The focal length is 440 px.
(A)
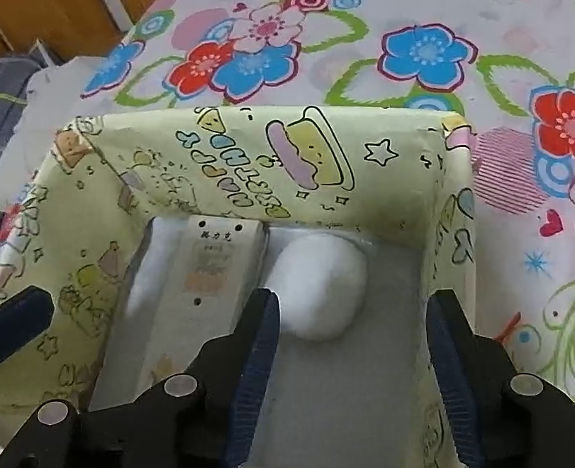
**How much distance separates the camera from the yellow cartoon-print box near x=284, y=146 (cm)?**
18.3

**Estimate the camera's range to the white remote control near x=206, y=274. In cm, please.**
22.5

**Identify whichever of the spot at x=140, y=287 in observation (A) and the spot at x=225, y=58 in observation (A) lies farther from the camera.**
spot at x=225, y=58 in observation (A)

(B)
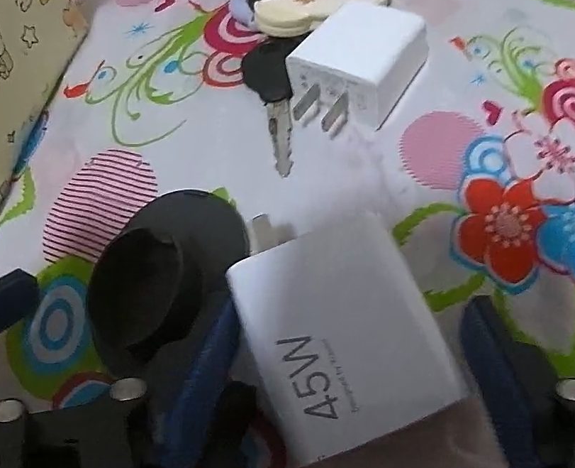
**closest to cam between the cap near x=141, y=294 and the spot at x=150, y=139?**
cap near x=141, y=294

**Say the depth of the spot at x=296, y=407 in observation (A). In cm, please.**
20.4

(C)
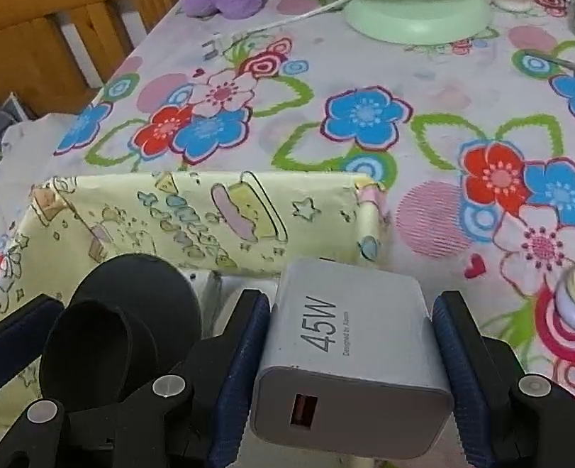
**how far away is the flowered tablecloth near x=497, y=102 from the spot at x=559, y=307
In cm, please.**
19.9

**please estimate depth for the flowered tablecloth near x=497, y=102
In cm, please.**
33.8

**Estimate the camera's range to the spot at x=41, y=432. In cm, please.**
6.7

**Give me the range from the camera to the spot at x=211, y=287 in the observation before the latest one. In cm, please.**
13.7

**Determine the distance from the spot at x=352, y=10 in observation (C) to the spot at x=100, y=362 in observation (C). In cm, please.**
45.2

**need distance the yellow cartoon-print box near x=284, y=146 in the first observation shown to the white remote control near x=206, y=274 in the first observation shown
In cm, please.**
8.2

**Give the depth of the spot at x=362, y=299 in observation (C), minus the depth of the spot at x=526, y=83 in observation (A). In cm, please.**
-14.6

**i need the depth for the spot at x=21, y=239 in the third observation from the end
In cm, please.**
18.1

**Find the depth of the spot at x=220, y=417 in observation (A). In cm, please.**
7.7

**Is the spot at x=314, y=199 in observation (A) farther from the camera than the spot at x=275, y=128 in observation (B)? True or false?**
true

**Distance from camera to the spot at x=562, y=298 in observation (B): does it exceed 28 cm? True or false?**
false

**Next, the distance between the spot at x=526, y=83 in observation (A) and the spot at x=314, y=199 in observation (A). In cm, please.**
18.9

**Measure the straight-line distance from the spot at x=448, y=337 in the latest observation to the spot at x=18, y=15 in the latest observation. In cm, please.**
92.1

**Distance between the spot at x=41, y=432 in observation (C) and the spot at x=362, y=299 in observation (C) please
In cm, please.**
8.8

